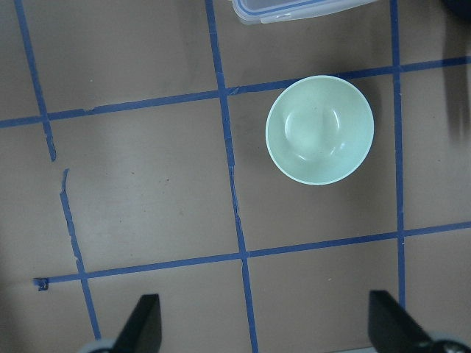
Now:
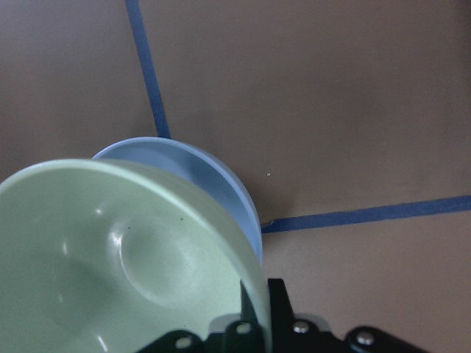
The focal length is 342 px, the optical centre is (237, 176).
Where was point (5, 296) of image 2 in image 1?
out of view
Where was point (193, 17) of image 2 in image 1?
out of view
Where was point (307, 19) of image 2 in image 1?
[110, 0]
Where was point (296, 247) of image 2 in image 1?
[108, 122]
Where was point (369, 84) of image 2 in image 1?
[140, 36]
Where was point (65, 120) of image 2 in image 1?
out of view
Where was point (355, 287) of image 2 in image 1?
[139, 144]
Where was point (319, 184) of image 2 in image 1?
[118, 87]
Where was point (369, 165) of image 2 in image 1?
[142, 77]
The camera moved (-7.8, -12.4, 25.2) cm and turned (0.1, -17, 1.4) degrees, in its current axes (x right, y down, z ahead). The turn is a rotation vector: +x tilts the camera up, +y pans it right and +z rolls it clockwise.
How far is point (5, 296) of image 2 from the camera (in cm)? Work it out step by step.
In image 1: out of view, so can't triangulate
Estimated depth ≈ 15.3 cm
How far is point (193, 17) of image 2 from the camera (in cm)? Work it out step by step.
In image 1: out of view, so can't triangulate
Estimated depth ≈ 24.0 cm
